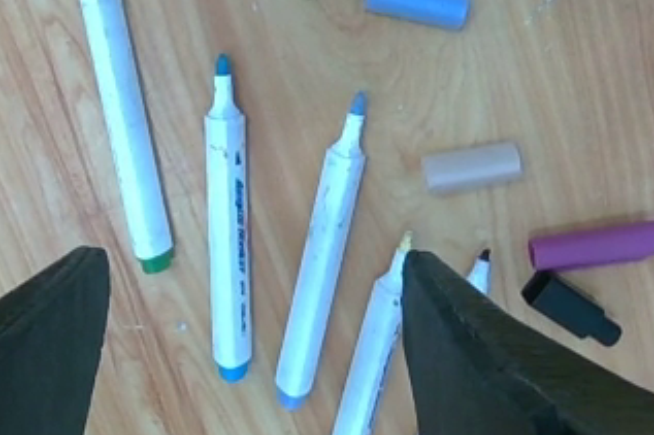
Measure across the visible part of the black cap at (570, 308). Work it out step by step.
Physical span ≈ 3.6 cm
Edge pixels: (528, 280), (617, 340)
Span in the image = √((617 − 528)² + (340 − 280)²) = 107 px
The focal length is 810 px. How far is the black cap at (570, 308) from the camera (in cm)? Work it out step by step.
Distance = focal length × physical span ÷ span in the image = 810 × 3.6 ÷ 107 = 27.3 cm
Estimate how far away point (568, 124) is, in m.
0.261
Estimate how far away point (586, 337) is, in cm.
26.9
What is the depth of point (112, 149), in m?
0.266
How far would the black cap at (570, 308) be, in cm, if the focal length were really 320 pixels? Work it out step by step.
Distance = focal length × physical span ÷ span in the image = 320 × 3.6 ÷ 107 = 10.8 cm
